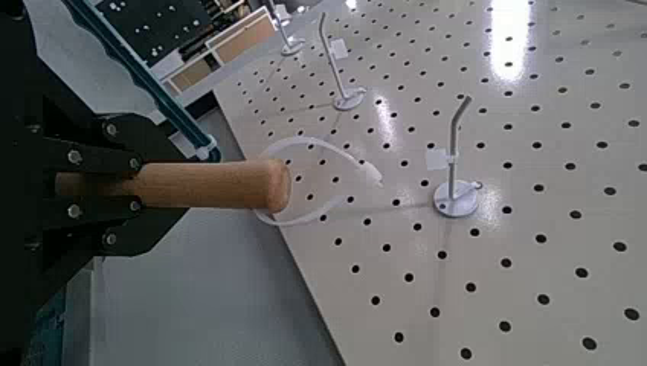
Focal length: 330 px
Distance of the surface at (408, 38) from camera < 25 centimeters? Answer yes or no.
No
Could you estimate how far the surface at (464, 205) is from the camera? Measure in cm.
Its depth is about 25 centimeters.
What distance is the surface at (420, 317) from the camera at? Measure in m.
0.22 meters, roughly.
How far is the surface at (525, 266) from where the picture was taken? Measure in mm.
It's about 214 millimeters away.
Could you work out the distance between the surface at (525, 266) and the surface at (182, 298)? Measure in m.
Around 0.31 meters, point to point.
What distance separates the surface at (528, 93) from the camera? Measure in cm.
I'd say 29 centimeters.
